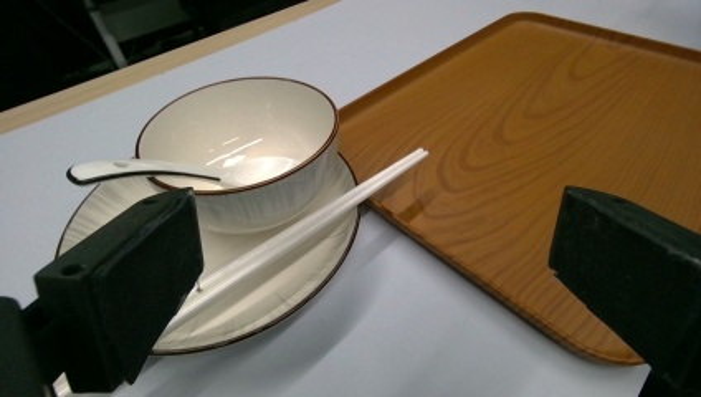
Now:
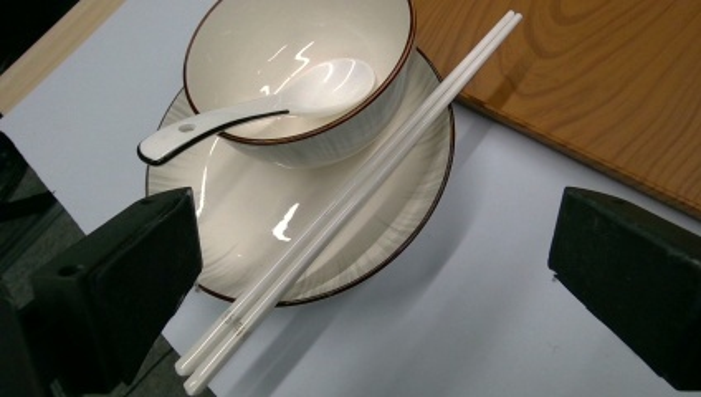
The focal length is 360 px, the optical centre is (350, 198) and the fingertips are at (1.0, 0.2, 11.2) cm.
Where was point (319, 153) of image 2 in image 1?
[233, 217]
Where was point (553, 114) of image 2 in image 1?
[449, 234]
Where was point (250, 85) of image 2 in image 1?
[197, 157]
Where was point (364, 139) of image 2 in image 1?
[275, 216]
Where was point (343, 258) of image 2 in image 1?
[231, 325]
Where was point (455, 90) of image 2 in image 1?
[369, 191]
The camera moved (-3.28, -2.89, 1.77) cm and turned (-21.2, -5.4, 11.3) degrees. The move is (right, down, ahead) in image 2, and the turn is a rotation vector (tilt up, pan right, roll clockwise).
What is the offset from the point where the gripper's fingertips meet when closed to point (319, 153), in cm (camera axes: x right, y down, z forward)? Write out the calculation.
In image 1: (233, 217)
Lens distortion: small
Without the rotation = (233, 217) rotated by (21.2, 5.4, -11.3) degrees = (259, 102)
Shift in x = 259 - 319 = -60 px
Pixels from centre = 259 - 350 = -91 px
Depth = (focal length * move right - pixels from centre * move ahead) / shift = (360 * (-3.28) - (-91) * 1.77) / (-60) = (-1180.8 - (-161.07)) / (-60) = -1019.73 / (-60) = 17.0 cm
Right of the camera = (x - centre x) * depth / focal length = (319 - 350) * 17.0 / 360 = -1.5 cm
Down from the camera = (y - centre y) * depth / focal length = (153 - 198) * 17.0 / 360 = -2.1 cm
Offset = (right, down, depth) - fingertips = (-1.5, -2.1, 17.0) - (1.0, 0.2, 11.2) = (-2.5, -2.3, 5.8) cm
Is that point where the fingertips would close? no
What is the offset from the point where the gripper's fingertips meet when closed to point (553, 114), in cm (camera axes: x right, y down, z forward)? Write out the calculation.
In image 1: (449, 234)
Lens distortion: small
Without the rotation = (449, 234) rotated by (21.2, 5.4, -11.3) degrees = (484, 72)
Shift in x = 484 - 553 = -69 px
Pixels from centre = 484 - 350 = 134 px
Depth = (focal length * move right - pixels from centre * move ahead) / shift = (360 * (-3.28) - 134 * 1.77) / (-69) = (-1180.8 - 237.18) / (-69) = -1417.98 / (-69) = 20.6 cm
Right of the camera = (x - centre x) * depth / focal length = (553 - 350) * 20.6 / 360 = 11.6 cm
Down from the camera = (y - centre y) * depth / focal length = (114 - 198) * 20.6 / 360 = -4.8 cm
Offset = (right, down, depth) - fingertips = (11.6, -4.8, 20.6) - (1.0, 0.2, 11.2) = (10.6, -5.0, 9.4) cm
Is that point where the fingertips would close? no
